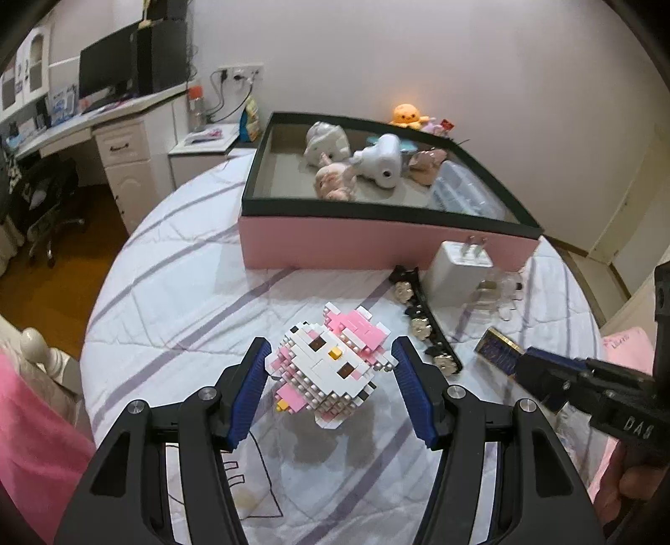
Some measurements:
Prompt: The spot at (166, 134) — depth?
(A) 70.4 inches (B) 33.6 inches
Response: B

Prompt: The spot at (225, 364) — depth?
(A) 0.8 inches (B) 5.1 inches (C) 2.7 inches (D) 1.5 inches
Response: B

Prompt: The spot at (143, 333) — depth?
(A) 2.4 inches (B) 5.1 inches
Response: B

Prompt: The spot at (236, 336) — depth?
(A) 1.3 inches (B) 2.7 inches (C) 5.7 inches
Response: C

Prompt: The spot at (133, 391) — depth?
(A) 7.0 inches (B) 4.1 inches (C) 20.6 inches (D) 12.0 inches
Response: B

Prompt: The spot at (499, 166) — depth?
(A) 25.3 inches (B) 53.7 inches
Response: B

Prompt: Please compute the straight-line distance between the spot at (133, 391) and the spot at (166, 134).
(A) 95.8 inches (B) 47.3 inches
Response: B

Prompt: Give me the direct distance from the spot at (225, 364) to the spot at (236, 336).
Response: 0.8 inches.

